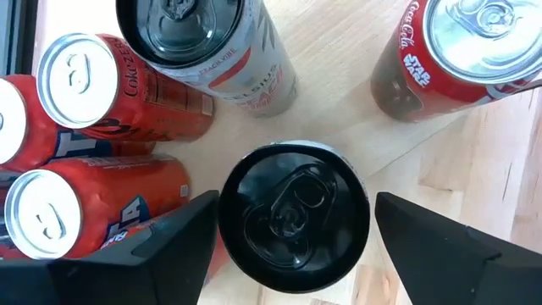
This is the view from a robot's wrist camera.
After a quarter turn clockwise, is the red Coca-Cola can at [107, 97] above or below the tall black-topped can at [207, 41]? Above.
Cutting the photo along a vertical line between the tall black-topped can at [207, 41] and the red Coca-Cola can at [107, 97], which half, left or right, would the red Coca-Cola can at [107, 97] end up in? Left.
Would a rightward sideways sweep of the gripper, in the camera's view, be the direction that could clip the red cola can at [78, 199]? No.
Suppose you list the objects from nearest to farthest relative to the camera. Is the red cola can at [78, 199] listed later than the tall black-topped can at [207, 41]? Yes.
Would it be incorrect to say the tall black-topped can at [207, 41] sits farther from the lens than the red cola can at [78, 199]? Yes.
